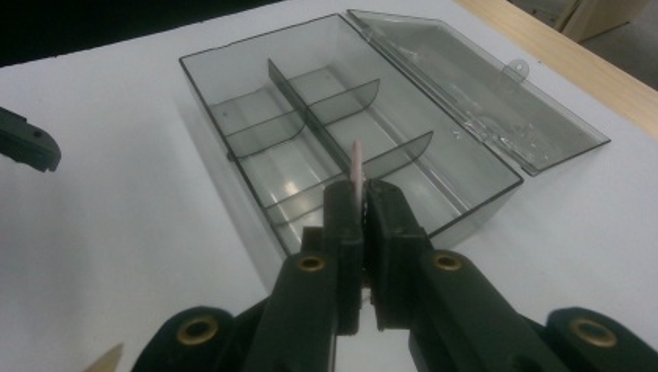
Input: Range to pixel [617, 52]?
Output: 58.8 inches.
Input: Pixel [261, 237] or pixel [35, 140]: which one is farther away from the camera?
Output: Pixel [261, 237].
Input: What is the distance between the camera and pixel [283, 60]?
Output: 10.4 inches.
